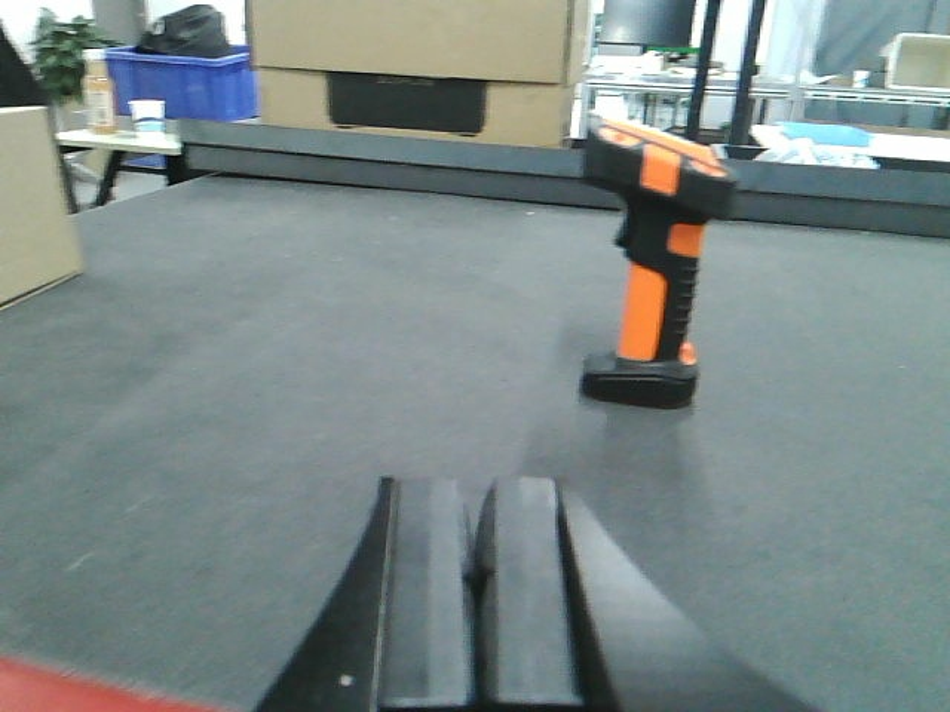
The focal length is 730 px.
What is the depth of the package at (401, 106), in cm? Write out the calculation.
Real size ≈ 47.4 cm
Edges: (261, 98), (568, 116)
Apparent size = sqrt((568 - 261)^2 + (116 - 98)^2) = 308 px
Depth = focal length * real size / apparent size = 730 * 47.4 / 308 = 112.3 cm
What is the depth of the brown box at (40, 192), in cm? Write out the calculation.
Real size ≈ 15.9 cm
Edges: (40, 107), (40, 289)
Apparent size = 289 - 107 = 182 px
Depth = focal length * real size / apparent size = 730 * 15.9 / 182 = 63.8 cm
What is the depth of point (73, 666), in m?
0.28
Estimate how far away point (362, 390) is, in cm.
50.3
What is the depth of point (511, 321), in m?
0.63
